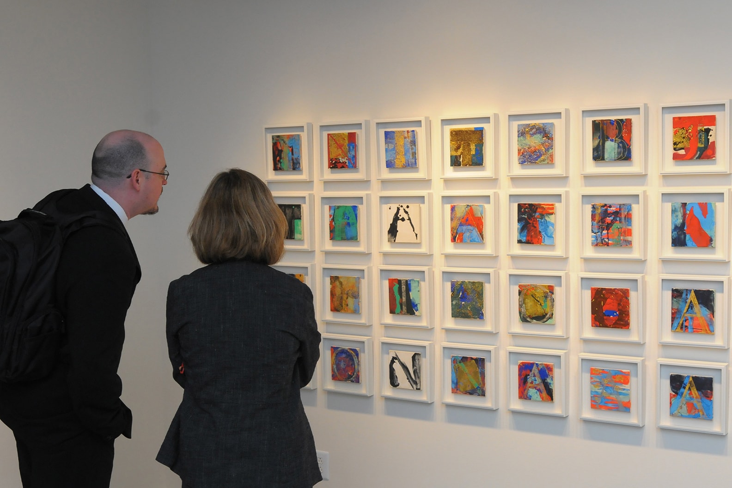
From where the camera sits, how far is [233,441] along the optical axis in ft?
6.00

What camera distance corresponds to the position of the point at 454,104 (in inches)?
107

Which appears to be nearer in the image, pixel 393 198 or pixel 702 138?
pixel 702 138

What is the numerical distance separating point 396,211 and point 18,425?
63.7 inches

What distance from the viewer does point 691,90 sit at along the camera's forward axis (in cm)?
235

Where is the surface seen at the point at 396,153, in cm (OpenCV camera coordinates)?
(13, -39, 282)

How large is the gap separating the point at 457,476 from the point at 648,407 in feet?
2.80

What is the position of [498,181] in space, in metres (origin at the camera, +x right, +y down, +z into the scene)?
(0.53, -0.25, 2.67)

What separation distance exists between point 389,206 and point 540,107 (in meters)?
0.75

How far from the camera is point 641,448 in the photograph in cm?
251

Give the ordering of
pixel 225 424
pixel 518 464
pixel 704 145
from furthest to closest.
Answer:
pixel 518 464 > pixel 704 145 > pixel 225 424

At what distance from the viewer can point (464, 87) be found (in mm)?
2703

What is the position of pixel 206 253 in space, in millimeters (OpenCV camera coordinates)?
(-450, 27, 1872)

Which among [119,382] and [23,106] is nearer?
[119,382]

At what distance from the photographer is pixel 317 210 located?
304 centimetres

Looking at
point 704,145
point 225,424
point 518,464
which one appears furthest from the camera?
point 518,464

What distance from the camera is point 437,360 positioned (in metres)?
2.84

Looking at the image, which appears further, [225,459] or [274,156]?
[274,156]

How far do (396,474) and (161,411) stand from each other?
1357mm

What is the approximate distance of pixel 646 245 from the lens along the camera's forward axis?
2443mm

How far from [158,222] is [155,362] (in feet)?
2.41

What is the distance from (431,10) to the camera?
9.00 ft

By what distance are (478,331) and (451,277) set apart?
25 cm
